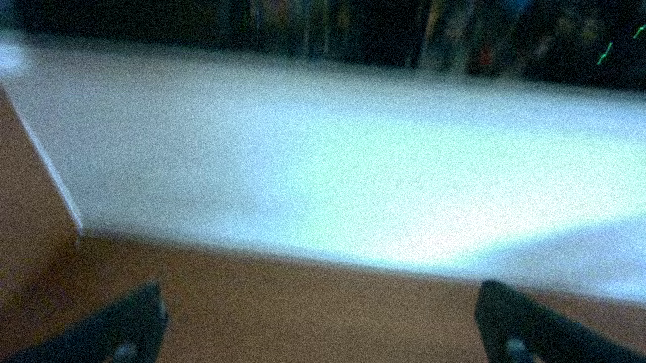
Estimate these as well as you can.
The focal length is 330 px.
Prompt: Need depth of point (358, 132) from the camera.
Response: Somewhere near 503 mm.

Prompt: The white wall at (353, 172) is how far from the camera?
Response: Estimated at 550 mm.

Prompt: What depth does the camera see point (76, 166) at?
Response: Maybe 623 mm.

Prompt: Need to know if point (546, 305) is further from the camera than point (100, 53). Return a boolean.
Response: true

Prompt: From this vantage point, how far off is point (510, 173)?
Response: Depth: 518 mm.

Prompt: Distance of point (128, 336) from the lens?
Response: Looks like 77 mm.

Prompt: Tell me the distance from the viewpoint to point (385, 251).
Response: I'd say 661 mm.

